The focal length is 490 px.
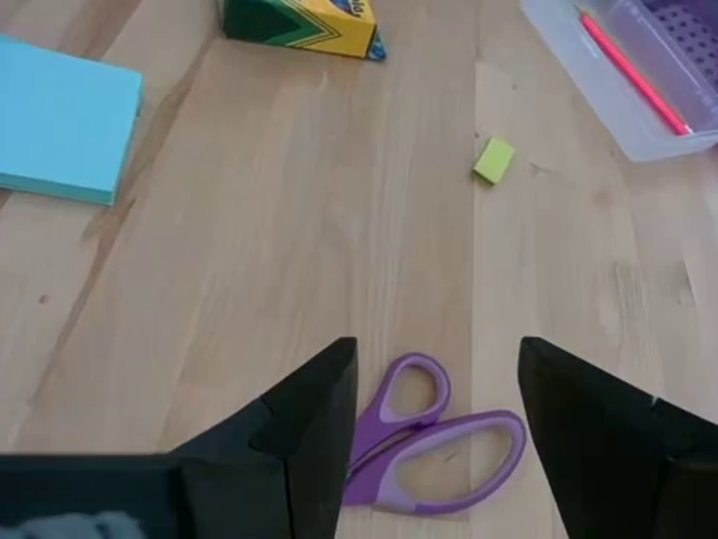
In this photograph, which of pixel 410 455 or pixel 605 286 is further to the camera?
pixel 605 286

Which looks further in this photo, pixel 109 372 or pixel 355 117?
pixel 355 117

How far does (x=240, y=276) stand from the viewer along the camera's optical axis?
24.3cm

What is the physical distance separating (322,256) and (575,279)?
0.564 ft

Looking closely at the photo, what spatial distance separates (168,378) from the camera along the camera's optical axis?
0.691 ft

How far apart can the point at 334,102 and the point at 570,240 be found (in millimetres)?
187

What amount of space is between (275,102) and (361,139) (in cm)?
5.7

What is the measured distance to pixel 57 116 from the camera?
23.8 centimetres

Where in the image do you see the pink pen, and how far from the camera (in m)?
(633, 74), 0.455 m

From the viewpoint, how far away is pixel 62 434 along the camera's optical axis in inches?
7.48

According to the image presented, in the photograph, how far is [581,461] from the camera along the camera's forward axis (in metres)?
0.076

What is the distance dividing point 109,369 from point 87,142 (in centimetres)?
10.9

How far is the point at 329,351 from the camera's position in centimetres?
9.8

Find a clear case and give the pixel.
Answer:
[688, 75]

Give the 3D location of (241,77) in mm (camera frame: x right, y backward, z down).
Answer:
(-72, -305, -119)

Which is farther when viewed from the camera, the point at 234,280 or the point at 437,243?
the point at 437,243

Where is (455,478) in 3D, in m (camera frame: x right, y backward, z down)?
(0.046, -0.227, 0.099)

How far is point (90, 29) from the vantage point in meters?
0.286

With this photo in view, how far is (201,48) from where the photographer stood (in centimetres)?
30.7
